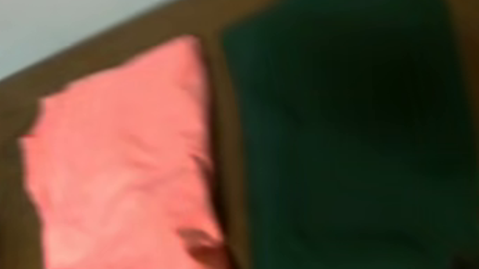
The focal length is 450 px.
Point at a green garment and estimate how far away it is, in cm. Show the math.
Location: (345, 64)
Opposite edges: (245, 147), (471, 120)
Size in pixels = sqrt((471 - 245)**2 + (147 - 120)**2) = 228 px
Physical size ~ 16.0 cm
Distance from the camera = focal length * physical size / size in pixels = 450 * 16.0 / 228 = 31.6 cm
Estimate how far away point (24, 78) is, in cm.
53.6
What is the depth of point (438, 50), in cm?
33.4
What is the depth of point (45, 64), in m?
0.532
